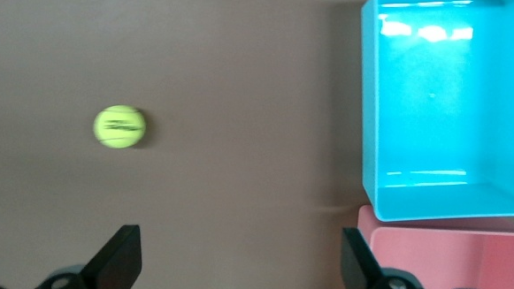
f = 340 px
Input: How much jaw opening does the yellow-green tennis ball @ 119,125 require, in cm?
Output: ~8 cm
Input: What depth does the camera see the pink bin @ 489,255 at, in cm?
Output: ~56 cm
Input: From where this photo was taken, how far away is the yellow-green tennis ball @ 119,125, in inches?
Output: ~20 in
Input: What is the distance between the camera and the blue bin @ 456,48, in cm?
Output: ~54 cm
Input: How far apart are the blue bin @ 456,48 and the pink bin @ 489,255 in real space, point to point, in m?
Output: ~0.35 m
